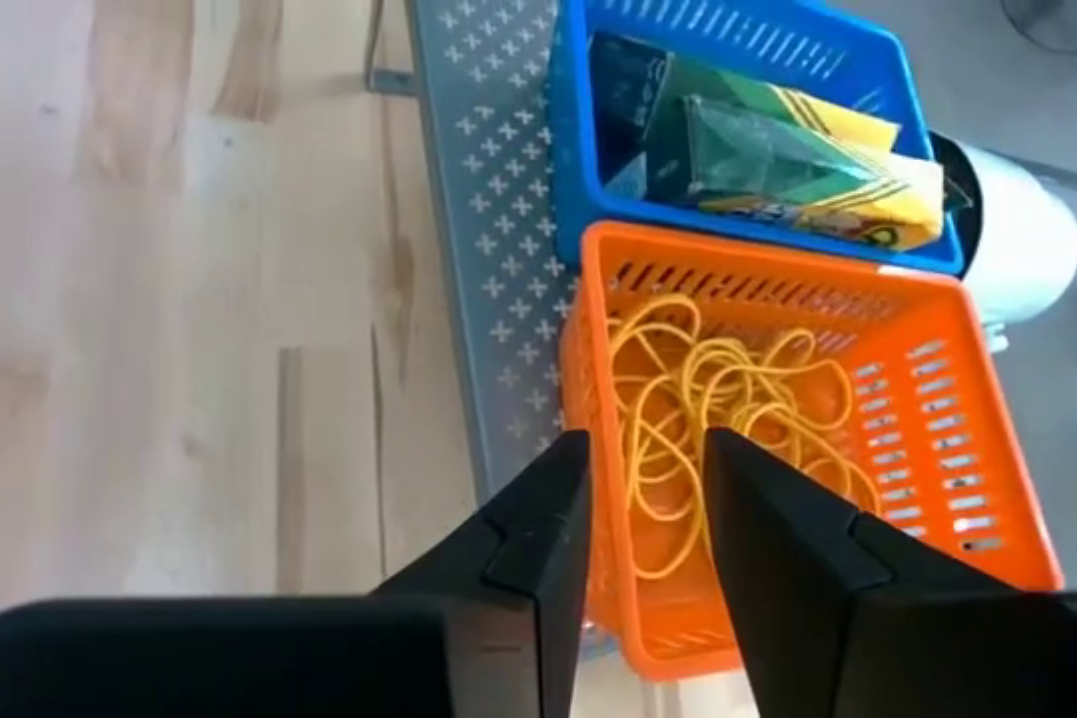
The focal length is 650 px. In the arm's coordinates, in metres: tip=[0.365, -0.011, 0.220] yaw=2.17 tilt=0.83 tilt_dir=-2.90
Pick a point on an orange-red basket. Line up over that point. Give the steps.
Orange-red basket: at (932, 445)
Spot straight below the gripper: (445, 574)
Offset right in the image ≈ 0.144 m
Offset up in the image ≈ 0.036 m
Image right, in the arm's axes = (cos(yaw), sin(yaw)) = (cos(2.17), sin(2.17)) = (-0.564, 0.826)
Image up, in the arm's axes = (-sin(yaw), cos(yaw)) = (-0.826, -0.564)
Move = offset right × image right + offset up × image up = 0.144 × (-0.564, 0.826) + 0.036 × (-0.826, -0.564) = (-0.111, 0.099) m
New position = tip + move = (0.365, -0.011) + (-0.111, 0.099) = (0.254, 0.088) m
Distance to move = √((-0.111)² + 0.099²) = 0.149 m
Lined up before moving (within 0.02 m)? 0.149 ≥ 0.02, so no
